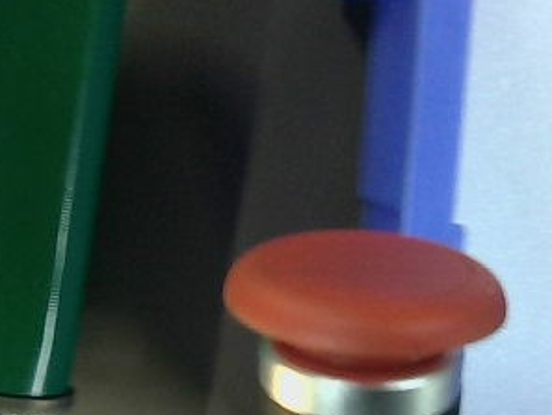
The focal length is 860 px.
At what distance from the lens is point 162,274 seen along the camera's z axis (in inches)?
12.95

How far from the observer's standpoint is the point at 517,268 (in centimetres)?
31.0

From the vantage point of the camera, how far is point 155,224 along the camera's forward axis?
1.076 ft

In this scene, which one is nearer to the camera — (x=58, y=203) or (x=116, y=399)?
(x=58, y=203)

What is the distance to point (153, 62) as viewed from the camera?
32.5 centimetres

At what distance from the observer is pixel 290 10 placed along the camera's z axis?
0.328 meters

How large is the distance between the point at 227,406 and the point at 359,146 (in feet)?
0.371

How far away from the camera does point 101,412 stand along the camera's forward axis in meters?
0.330

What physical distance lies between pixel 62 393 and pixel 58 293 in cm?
3.2

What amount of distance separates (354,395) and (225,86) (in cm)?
22.2

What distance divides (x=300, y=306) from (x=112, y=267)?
21.7cm

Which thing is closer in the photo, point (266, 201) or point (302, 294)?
point (302, 294)

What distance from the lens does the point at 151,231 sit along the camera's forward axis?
0.328m

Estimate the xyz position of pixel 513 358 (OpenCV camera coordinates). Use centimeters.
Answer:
(8.7, 5.5, 31.2)

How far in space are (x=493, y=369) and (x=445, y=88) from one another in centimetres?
15.0

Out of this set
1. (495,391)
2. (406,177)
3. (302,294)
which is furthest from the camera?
(495,391)

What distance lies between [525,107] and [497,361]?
0.091 meters

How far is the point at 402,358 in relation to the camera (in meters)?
0.119

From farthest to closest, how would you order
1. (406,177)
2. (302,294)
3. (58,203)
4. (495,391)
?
(495,391)
(58,203)
(406,177)
(302,294)

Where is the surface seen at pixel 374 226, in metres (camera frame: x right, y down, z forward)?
(0.035, 0.007, 0.304)

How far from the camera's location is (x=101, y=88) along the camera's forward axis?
26.0 centimetres

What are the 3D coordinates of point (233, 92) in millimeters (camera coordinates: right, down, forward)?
(-16, -43, 328)

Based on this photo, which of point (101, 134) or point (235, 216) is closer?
point (101, 134)
